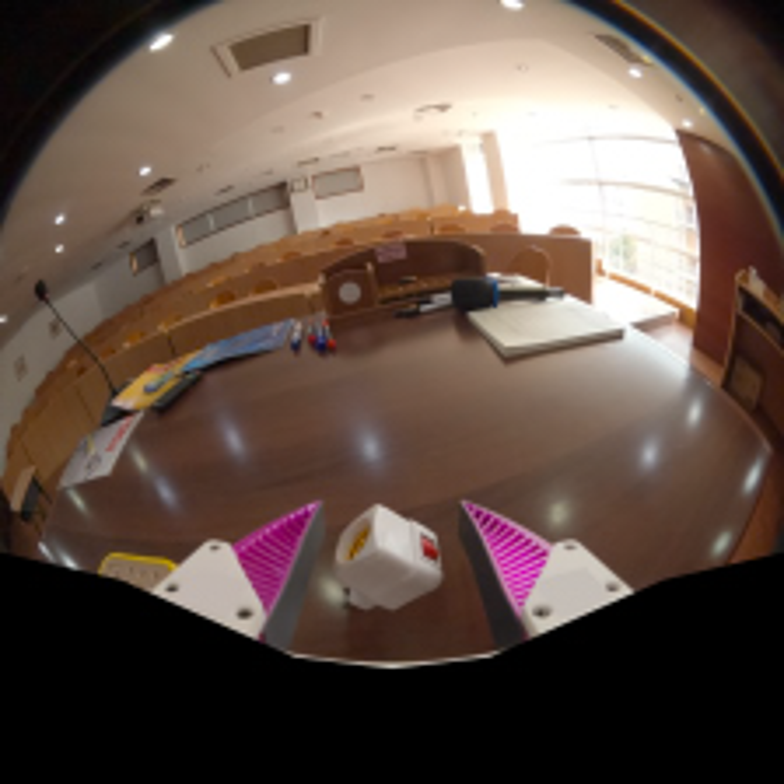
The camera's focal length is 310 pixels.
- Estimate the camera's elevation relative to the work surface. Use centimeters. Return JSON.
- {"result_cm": 21.1}
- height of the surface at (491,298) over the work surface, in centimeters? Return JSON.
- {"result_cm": 2.3}
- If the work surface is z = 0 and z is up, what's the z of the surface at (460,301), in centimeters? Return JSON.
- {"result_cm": 2.0}
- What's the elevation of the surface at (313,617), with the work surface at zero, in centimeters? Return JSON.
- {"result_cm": 0.0}
